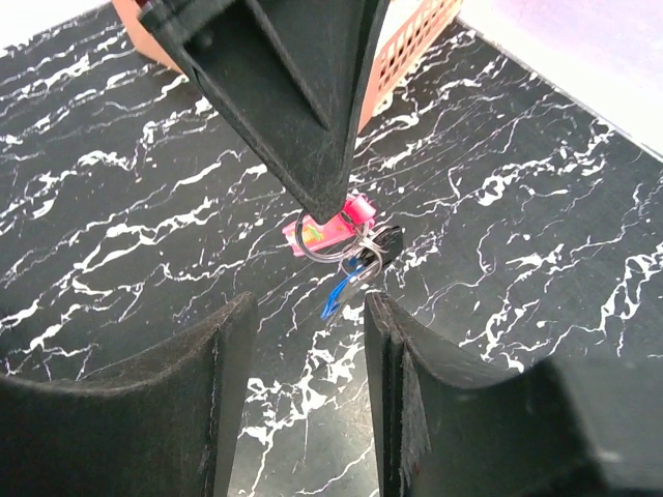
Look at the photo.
> The spot at pixel column 377, row 17 or the spot at pixel column 176, row 208, farther from camera?
spot at pixel column 176, row 208
> Check: the spot at pixel column 204, row 70 nearer than 22cm to camera?
Yes
> Compared with the spot at pixel column 647, row 216, is the spot at pixel column 51, row 39 closer to the camera?
No
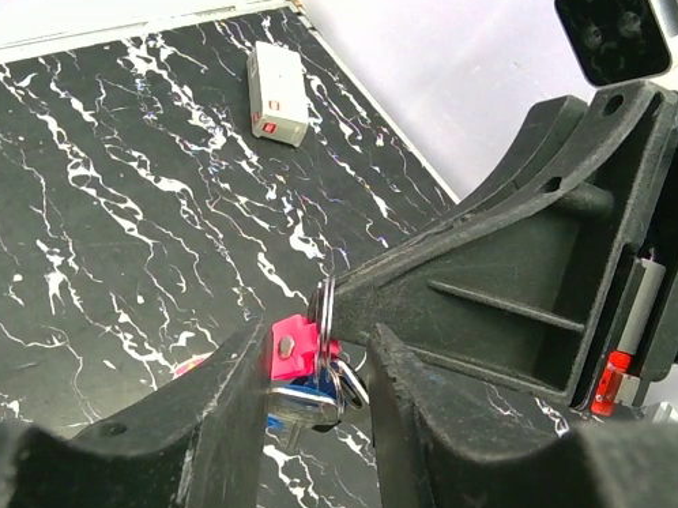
> The spot at pixel column 42, row 206 or the spot at pixel column 429, row 308, farther from camera?
spot at pixel column 42, row 206
> Check: the spot at pixel column 665, row 413 nearer than 100cm to camera?
Yes
> Compared with the spot at pixel column 422, row 177, is the spot at pixel column 575, row 228 closer to the camera?
Yes
